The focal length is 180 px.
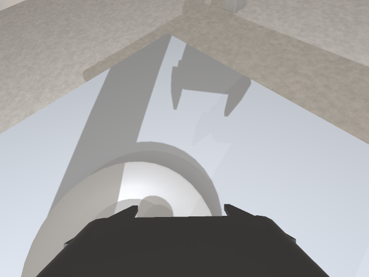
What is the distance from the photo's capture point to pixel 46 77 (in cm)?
188.7

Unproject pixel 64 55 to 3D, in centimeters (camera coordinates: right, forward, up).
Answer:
(-139.7, 206.2, 96.1)

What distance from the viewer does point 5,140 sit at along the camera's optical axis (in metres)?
0.327

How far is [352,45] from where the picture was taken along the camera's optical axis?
165.0 centimetres

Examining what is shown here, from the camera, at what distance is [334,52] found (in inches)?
64.26

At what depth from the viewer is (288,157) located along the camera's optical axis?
0.841 feet

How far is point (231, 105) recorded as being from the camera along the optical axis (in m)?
0.313

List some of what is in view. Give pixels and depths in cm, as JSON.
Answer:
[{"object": "plate", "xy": [109, 200], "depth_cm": 24.6}]

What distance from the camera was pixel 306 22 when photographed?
1905 millimetres

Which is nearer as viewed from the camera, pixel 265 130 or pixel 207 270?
pixel 207 270

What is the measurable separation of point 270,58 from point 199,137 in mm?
1775

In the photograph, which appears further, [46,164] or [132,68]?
[132,68]

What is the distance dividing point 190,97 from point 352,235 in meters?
0.291

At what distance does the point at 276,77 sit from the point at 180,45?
4.683 ft

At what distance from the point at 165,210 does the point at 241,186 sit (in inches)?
4.23

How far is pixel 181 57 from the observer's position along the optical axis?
396 millimetres

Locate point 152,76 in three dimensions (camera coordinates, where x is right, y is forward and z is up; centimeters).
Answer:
(-6.7, 37.4, 13.1)
